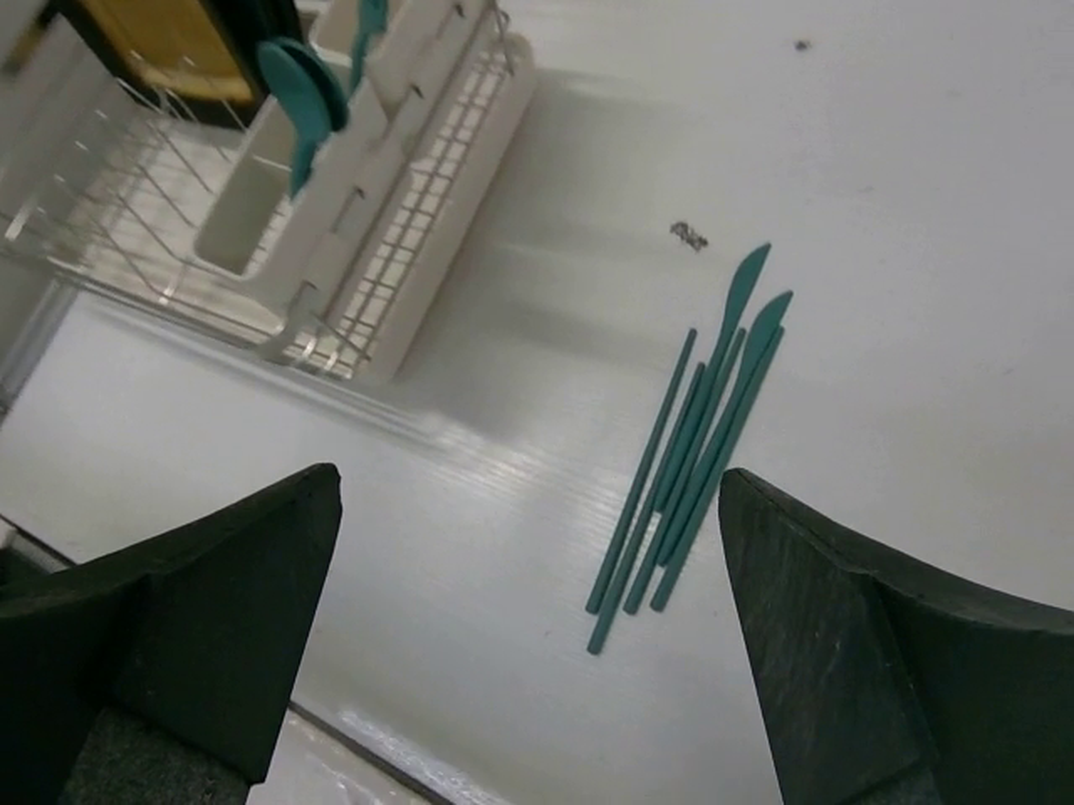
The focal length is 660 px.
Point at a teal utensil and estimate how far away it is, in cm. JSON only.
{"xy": [613, 552], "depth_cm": 39.5}
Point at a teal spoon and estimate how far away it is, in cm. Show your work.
Location: (766, 331)
Edge pixels: (652, 606), (782, 293)
Size in the image = √((782 − 652)² + (606 − 293)²) = 339 px
Real size ≈ 21.0 cm
Distance from the camera = focal length × real size ÷ size in the image = 660 × 21.0 ÷ 339 = 40.9 cm
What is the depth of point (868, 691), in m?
0.078
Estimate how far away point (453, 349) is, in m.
0.478
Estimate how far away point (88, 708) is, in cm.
7.0
